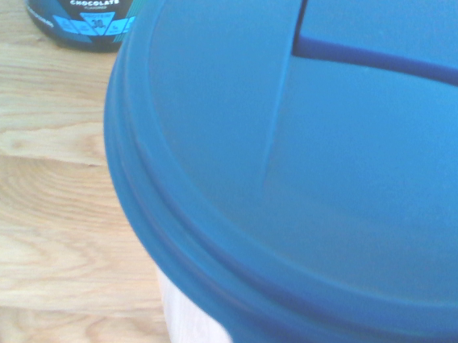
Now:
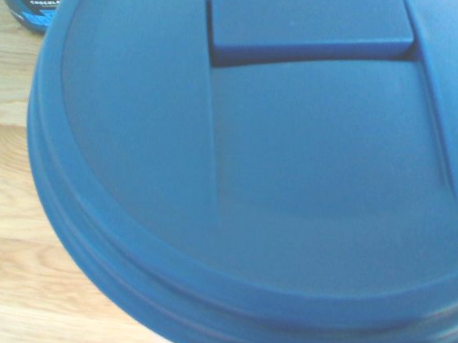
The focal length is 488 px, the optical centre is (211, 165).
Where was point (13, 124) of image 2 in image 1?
[41, 157]
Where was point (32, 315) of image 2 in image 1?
out of view
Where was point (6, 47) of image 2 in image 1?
[25, 62]
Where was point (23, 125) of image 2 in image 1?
[54, 158]
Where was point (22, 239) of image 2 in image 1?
[64, 311]
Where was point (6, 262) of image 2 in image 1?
out of view
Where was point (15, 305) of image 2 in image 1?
out of view
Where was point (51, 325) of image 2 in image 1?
out of view
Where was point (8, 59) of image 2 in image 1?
[28, 76]
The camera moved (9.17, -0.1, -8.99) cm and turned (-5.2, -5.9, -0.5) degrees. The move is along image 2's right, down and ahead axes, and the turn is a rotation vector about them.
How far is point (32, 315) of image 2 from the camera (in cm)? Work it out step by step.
Same point in image 1: out of view, so can't triangulate
Depth ≈ 35.7 cm
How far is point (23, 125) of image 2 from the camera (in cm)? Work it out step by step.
Same point in image 1: (54, 158)
Lens distortion: small
Corrected for the turn = (54, 158) rotated by (5.2, 5.9, 0.5) degrees = (107, 113)
Shift in x = 107 − 23 = 84 px
Pixels from centre = 107 − 211 = -104 px
Depth = (focal length × move right − pixels from centre × move ahead) ÷ shift = (488 × 9.17 − (-104) × (-8.99)) ÷ 84 = (4474.96 − 934.96) ÷ 84 = 3540 ÷ 84 = 42.1 cm
